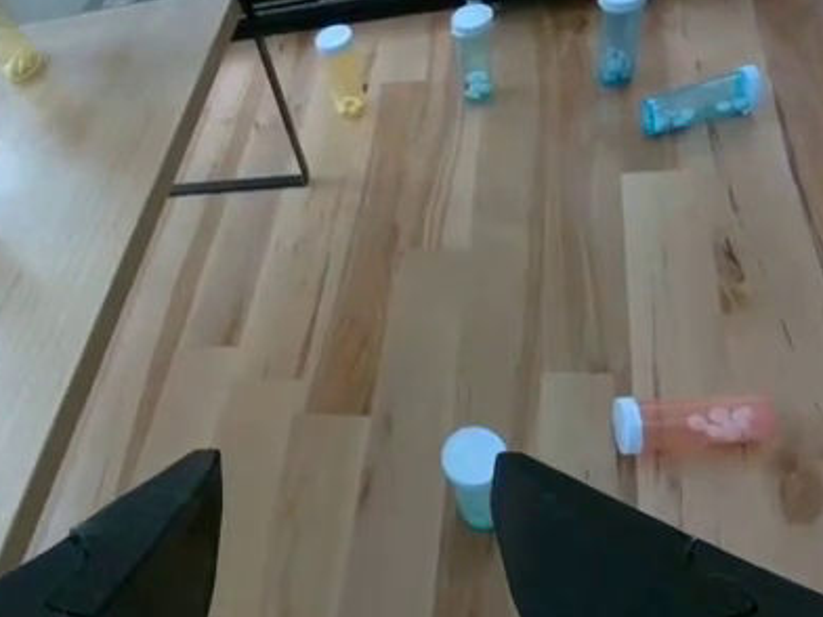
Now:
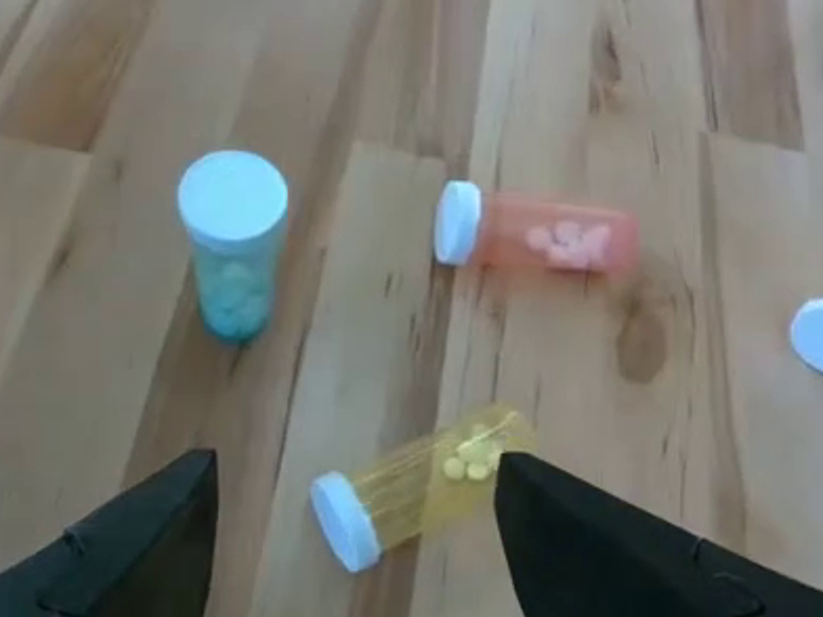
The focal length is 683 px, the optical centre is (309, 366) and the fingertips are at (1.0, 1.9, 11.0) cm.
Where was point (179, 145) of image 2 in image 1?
[424, 402]
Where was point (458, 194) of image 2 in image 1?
[623, 407]
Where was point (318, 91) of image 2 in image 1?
[509, 341]
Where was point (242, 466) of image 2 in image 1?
out of view
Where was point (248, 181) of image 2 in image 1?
[479, 447]
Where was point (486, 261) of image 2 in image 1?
[657, 447]
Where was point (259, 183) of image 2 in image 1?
[485, 446]
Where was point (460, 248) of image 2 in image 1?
[634, 445]
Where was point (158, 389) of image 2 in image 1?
[442, 575]
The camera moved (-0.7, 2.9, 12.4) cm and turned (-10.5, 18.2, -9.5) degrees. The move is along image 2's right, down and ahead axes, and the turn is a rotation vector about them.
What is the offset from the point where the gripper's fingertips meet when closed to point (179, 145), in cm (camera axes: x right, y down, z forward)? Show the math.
Same point in image 1: (424, 402)
Lens distortion: small
Corrected for the turn = (424, 402) rotated by (10.5, -18.2, 9.5) degrees = (209, 276)
Parallax in y = 276 - 145 = 131 px
Pixels from centre = 276 - 366 = -90 px
Depth = (focal length * move down - pixels from centre * move ahead) / parallax = (683 * 2.9 - (-90) * 12.4) / 131 = (1980.7 - (-1116)) / 131 = 3096.7 / 131 = 23.6 cm
Right of the camera = (x - centre x) * depth / focal length = (179 - 309) * 23.6 / 683 = -4.5 cm
Down from the camera = (y - centre y) * depth / focal length = (145 - 366) * 23.6 / 683 = -7.6 cm
From the fingertips = (right, down, depth) - fingertips = (-4.5, -7.6, 23.6) - (1.0, 1.9, 11.0) = (-5.5, -9.5, 12.6) cm
Would the fingertips close on that exact spot? no
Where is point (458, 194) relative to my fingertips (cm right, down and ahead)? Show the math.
Same point in image 1: (623, 407)
Lens distortion: small
Corrected for the turn = (623, 407) rotated by (10.5, -18.2, 9.5) degrees = (387, 313)
Parallax in y = 313 - 194 = 119 px
Pixels from centre = 313 - 366 = -53 px
Depth = (focal length * move down - pixels from centre * move ahead) / parallax = (683 * 2.9 - (-53) * 12.4) / 119 = (1980.7 - (-657.2)) / 119 = 2637.9 / 119 = 22.2 cm
Right of the camera = (x - centre x) * depth / focal length = (458 - 309) * 22.2 / 683 = 4.8 cm
Down from the camera = (y - centre y) * depth / focal length = (194 - 366) * 22.2 / 683 = -5.6 cm
From the fingertips = (right, down, depth) - fingertips = (4.8, -5.6, 22.2) - (1.0, 1.9, 11.0) = (3.8, -7.5, 11.2) cm
Would the fingertips close on that exact spot? no
